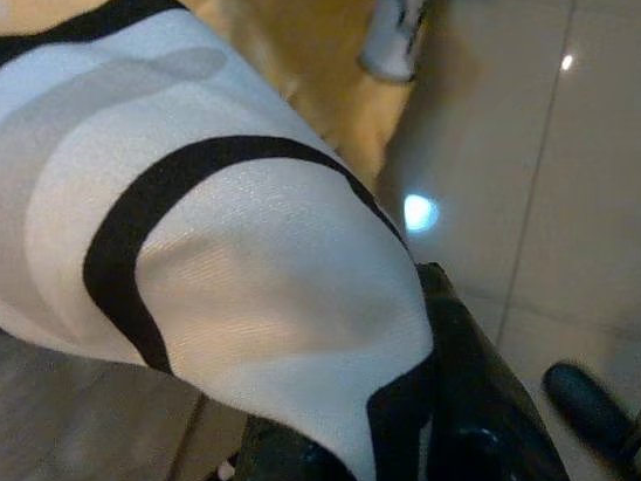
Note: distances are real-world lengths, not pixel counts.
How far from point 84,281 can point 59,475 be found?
0.813 ft

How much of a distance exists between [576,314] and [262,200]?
662mm

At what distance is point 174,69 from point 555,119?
79.1 cm

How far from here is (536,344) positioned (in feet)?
2.002

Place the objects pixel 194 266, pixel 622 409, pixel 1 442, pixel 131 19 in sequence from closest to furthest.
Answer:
pixel 194 266
pixel 131 19
pixel 1 442
pixel 622 409

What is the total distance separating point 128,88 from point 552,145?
2.511 feet

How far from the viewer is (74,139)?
0.221 ft

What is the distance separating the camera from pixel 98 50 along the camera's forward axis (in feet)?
0.261

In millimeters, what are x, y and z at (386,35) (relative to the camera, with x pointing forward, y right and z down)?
(437, 61, -189)

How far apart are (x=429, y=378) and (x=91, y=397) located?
25.0 cm

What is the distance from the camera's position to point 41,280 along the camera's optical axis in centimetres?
7.2

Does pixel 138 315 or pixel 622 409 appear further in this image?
pixel 622 409

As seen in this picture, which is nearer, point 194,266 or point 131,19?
point 194,266

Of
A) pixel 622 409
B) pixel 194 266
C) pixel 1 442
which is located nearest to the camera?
pixel 194 266

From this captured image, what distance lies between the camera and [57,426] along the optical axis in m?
0.242

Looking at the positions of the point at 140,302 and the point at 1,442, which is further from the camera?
the point at 1,442

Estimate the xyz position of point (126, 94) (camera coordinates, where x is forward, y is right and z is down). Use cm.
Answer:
(7.1, -2.9, -2.2)

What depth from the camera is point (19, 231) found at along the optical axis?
0.069m

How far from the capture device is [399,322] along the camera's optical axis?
0.200 feet

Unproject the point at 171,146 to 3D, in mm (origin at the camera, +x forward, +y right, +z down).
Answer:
(65, -20, -12)

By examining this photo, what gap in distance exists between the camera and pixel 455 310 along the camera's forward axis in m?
0.074

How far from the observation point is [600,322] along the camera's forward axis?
608mm
